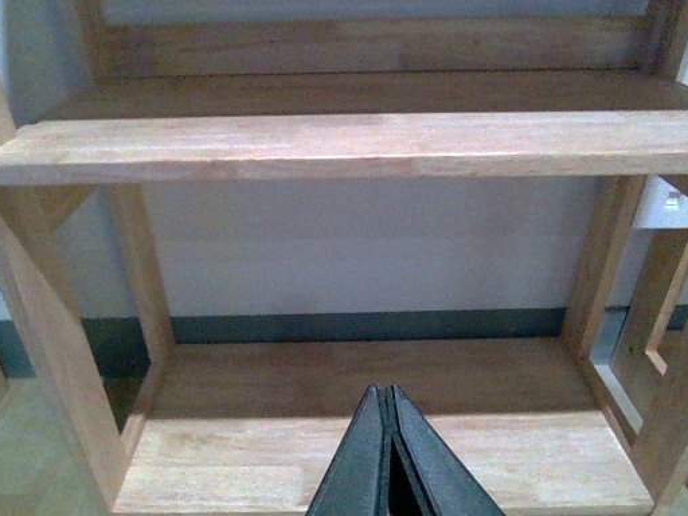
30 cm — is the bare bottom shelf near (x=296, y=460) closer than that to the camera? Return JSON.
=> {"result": false}
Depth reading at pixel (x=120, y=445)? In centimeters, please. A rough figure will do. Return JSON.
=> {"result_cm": 63}
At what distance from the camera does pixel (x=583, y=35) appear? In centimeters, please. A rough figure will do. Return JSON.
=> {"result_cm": 62}
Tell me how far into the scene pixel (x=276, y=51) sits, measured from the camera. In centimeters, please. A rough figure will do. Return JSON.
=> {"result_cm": 62}
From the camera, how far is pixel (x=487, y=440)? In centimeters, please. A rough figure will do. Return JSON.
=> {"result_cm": 68}
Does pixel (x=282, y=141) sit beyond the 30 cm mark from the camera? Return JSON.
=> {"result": true}
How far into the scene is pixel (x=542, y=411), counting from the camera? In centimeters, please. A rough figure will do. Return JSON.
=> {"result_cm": 72}
